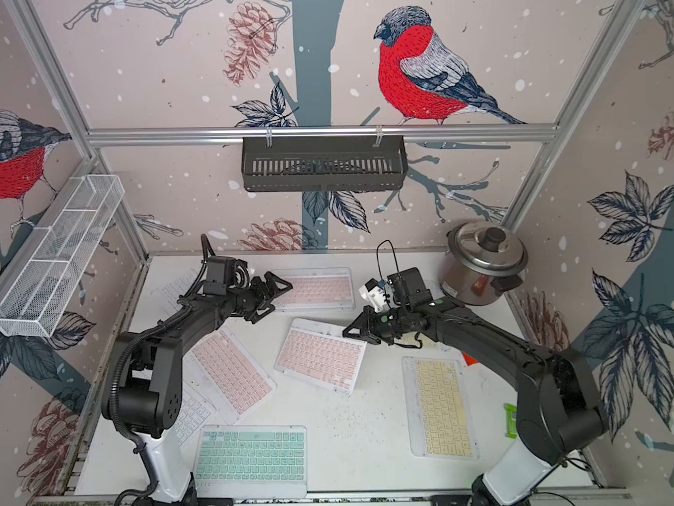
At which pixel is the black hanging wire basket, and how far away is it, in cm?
(376, 166), 95.2 cm
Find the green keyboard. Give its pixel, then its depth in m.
(234, 461), 0.821 m
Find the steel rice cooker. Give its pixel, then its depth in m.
(481, 261), 0.954 m
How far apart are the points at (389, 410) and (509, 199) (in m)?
0.739
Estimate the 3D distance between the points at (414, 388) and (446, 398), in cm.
7.9
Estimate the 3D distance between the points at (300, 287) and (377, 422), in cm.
43.8
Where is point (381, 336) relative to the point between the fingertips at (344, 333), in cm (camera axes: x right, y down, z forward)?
7.0, -0.4, -7.5
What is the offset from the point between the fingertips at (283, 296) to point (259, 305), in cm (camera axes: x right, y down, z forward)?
-5.2, 1.7, -9.1
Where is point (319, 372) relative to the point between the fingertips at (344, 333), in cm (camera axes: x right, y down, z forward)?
-6.0, 9.1, 0.4
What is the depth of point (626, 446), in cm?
76.8
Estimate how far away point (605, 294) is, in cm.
79.6
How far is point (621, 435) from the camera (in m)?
0.782
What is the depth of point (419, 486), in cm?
78.6
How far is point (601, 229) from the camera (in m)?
0.799
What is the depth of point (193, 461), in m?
0.827
